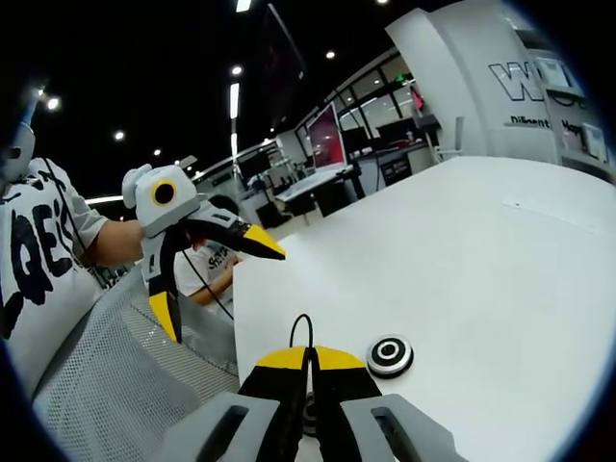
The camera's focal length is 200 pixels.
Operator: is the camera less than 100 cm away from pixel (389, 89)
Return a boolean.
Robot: False
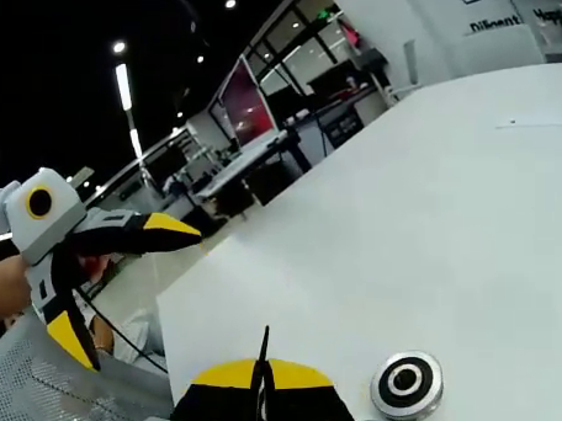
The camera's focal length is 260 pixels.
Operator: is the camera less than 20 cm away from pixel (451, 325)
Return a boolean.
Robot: True
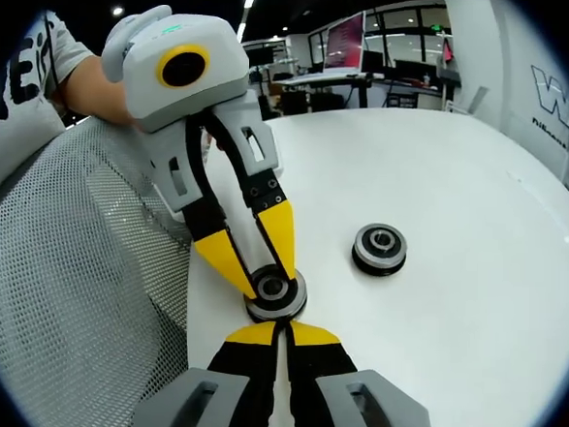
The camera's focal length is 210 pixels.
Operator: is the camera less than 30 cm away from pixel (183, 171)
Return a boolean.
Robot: True
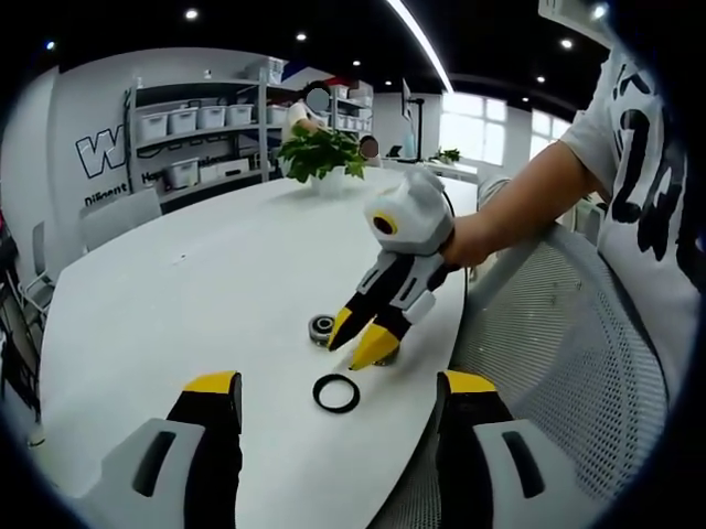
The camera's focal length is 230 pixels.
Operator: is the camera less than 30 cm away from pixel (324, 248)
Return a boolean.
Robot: False
